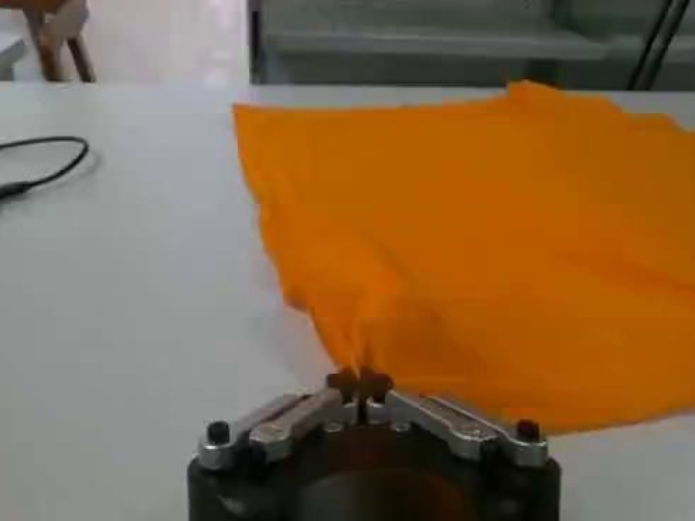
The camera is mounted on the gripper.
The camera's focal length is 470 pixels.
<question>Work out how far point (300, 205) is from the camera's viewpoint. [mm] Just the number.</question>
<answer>371</answer>
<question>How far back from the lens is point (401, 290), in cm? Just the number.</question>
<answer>28.8</answer>
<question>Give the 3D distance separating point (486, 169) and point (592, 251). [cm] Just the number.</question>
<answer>13.6</answer>
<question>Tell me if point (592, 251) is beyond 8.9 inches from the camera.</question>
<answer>Yes.</answer>
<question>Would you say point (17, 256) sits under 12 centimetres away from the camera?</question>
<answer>No.</answer>
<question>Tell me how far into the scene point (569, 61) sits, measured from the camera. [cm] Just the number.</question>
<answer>142.3</answer>
